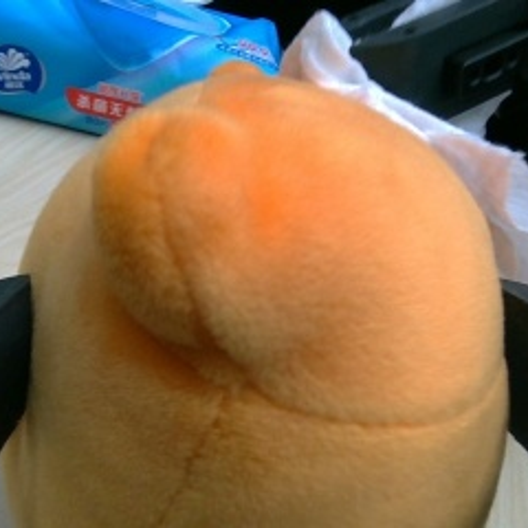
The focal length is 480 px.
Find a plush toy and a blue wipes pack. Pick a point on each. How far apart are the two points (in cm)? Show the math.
Plush toy: at (269, 381), depth ~ 6.1 cm
Blue wipes pack: at (64, 62), depth ~ 27.0 cm
Difference in the image plane ~ 15.8 cm
Depth difference = 27.0 - 6.1 = 20.9 cm
Straight-line distance = sqrt(difference in the image plane**2 + depth difference**2) = sqrt(15.8**2 + 20.9**2) = 26.2 cm
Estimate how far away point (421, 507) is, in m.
0.061
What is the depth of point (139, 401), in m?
0.065
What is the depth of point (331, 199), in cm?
6.3
